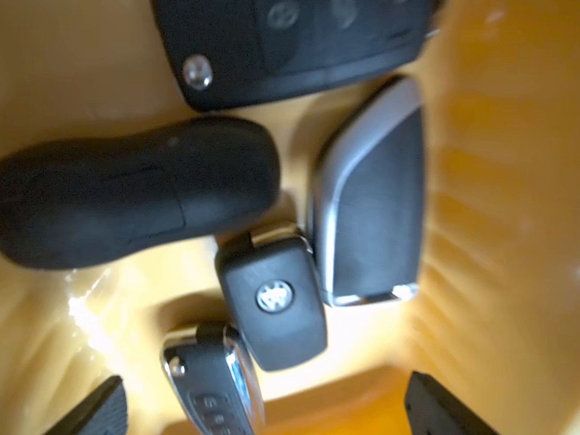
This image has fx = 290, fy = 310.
Q1. Can you tell if point (165, 390) is more than 5 cm away from the camera?
A1. yes

Q2. Which is closest to the camera between point (564, 430) and point (247, 380)?
A2. Point (564, 430) is nearer.

Q3. Which one is more distant from the lens: point (97, 91) or point (351, 252)?
A3. That's point (351, 252).

Q4. What's the depth to point (104, 400)?
A4. 8.3 cm, roughly.

